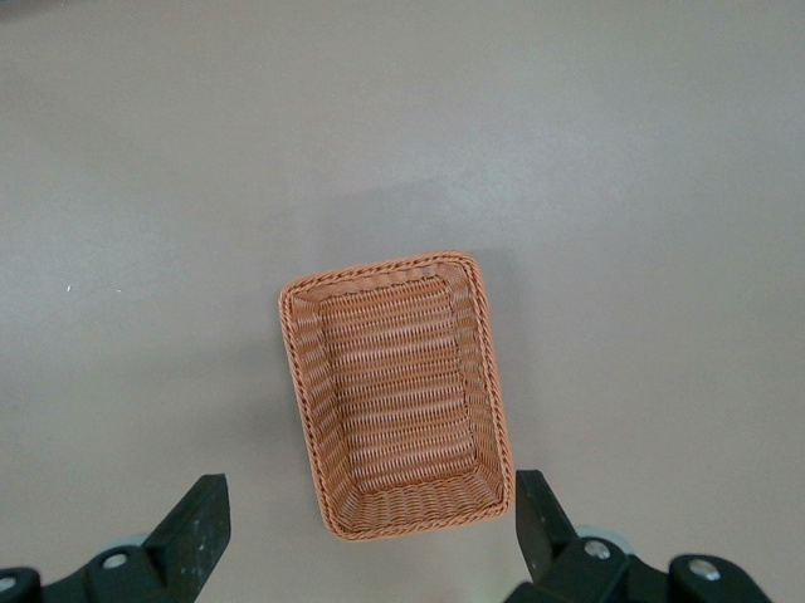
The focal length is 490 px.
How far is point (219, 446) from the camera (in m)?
0.658
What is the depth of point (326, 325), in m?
0.632
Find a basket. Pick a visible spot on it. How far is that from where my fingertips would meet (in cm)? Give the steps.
Where the fingertips would meet: pixel (373, 480), depth ≈ 16.4 cm
Basket: pixel (390, 338), depth ≈ 63.1 cm
Forward = object depth - fingertip depth = 63.1 - 16.4 = 46.7 cm
Right of the fingertips ≈ -0.9 cm
Down from the fingertips ≈ -1.4 cm
Total distance = √(forward² + right² + down²) = √(46.7² + (-0.9)² + (-1.4)²) = 46.7 cm
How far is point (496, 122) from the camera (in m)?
0.601
